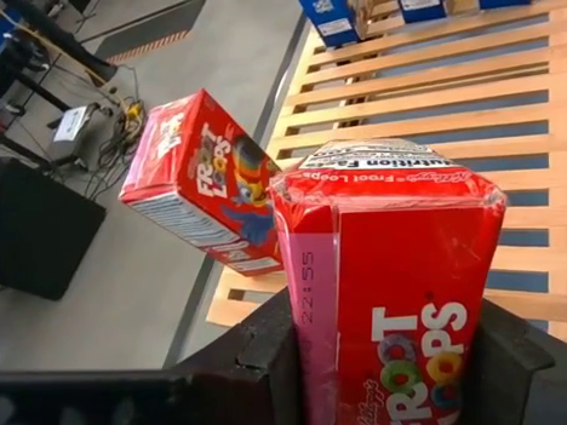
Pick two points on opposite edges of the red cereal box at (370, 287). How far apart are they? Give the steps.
Physical size ~ 3.6 cm
Edges: (287, 287), (484, 287)
Size in pixels = 484 - 287 = 197 px
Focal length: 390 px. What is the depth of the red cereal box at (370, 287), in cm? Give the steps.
Distance from the camera = focal length * physical size / size in pixels = 390 * 3.6 / 197 = 7.1 cm
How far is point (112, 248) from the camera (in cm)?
221.8
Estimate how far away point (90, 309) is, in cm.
206.6
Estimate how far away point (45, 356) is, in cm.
205.3
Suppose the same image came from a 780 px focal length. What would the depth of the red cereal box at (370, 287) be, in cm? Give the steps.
Distance from the camera = focal length * physical size / size in pixels = 780 * 3.6 / 197 = 14.3 cm
